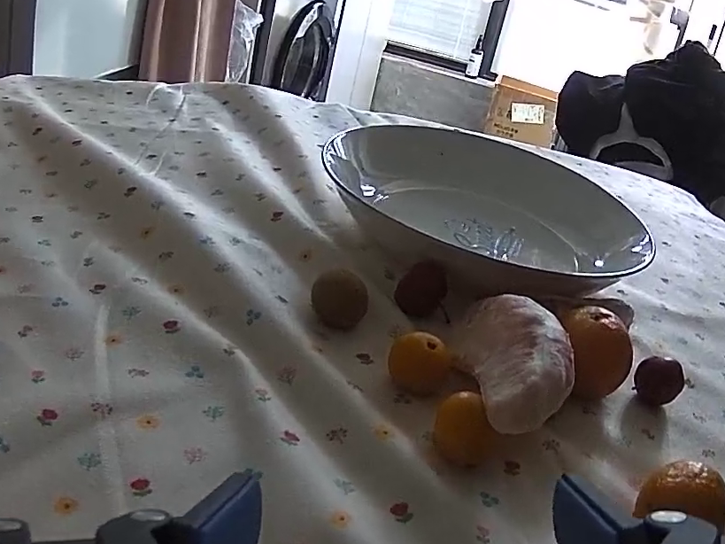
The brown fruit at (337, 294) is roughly 0.025 m across.
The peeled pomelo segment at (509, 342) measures 0.038 m across.
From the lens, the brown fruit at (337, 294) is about 0.285 m away.
